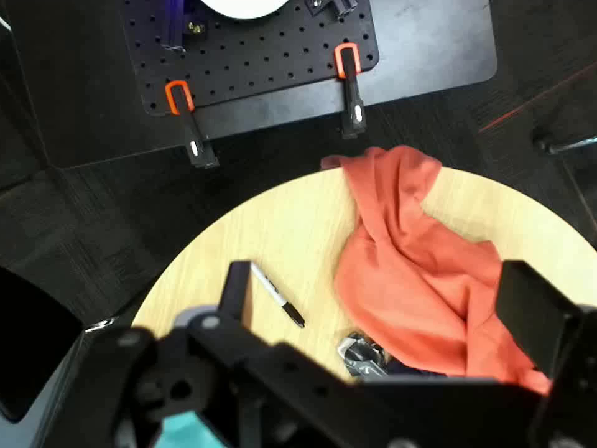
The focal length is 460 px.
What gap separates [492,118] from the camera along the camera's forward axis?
155.1cm

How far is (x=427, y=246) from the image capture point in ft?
2.327

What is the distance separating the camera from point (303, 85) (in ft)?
2.167

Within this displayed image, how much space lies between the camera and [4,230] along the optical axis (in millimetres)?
1389

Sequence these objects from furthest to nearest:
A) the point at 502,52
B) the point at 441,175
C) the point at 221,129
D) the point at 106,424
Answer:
the point at 502,52 > the point at 441,175 > the point at 221,129 > the point at 106,424

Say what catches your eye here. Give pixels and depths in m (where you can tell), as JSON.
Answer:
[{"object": "marker", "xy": [277, 295], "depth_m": 0.730}, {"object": "bowl", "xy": [189, 430]}]

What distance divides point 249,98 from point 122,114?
0.603 ft

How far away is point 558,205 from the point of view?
1.616 metres

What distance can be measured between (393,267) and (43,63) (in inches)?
22.95

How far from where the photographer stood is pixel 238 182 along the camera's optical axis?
4.673ft

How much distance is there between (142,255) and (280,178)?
0.498 metres

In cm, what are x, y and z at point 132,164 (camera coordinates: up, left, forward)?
(18.3, 51.1, 139.1)

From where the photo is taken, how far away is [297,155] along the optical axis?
1431mm

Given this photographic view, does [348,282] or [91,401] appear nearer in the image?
[91,401]

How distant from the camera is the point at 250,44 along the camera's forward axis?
2.105 ft

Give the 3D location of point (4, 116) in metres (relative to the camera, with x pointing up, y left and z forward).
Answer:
(0.324, 0.882, 1.353)

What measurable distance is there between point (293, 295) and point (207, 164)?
0.817 feet

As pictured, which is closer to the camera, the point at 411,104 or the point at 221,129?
the point at 221,129
